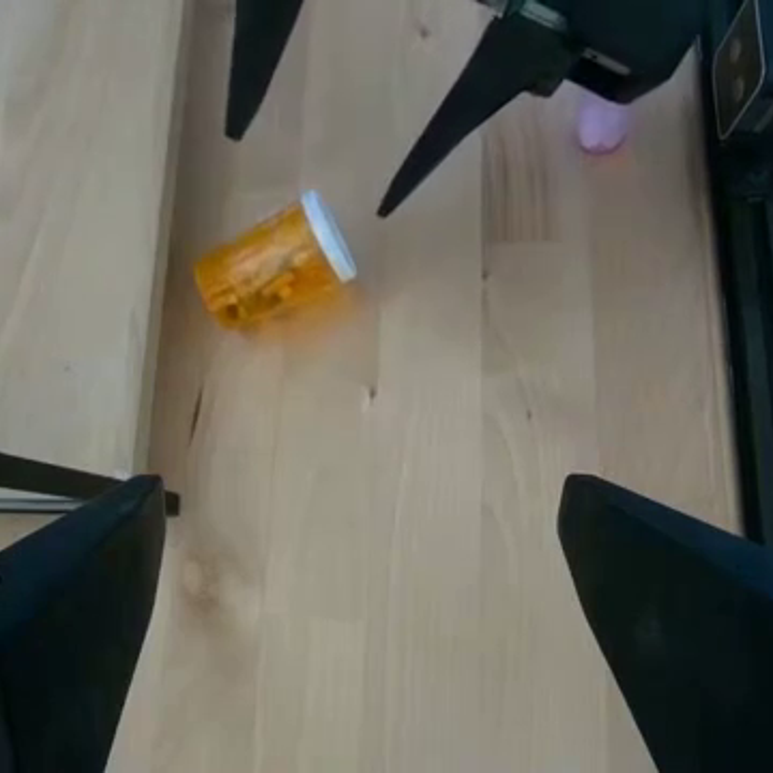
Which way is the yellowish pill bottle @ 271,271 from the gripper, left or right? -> left
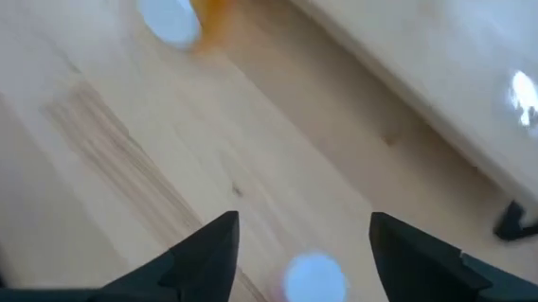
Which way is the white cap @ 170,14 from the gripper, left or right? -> left
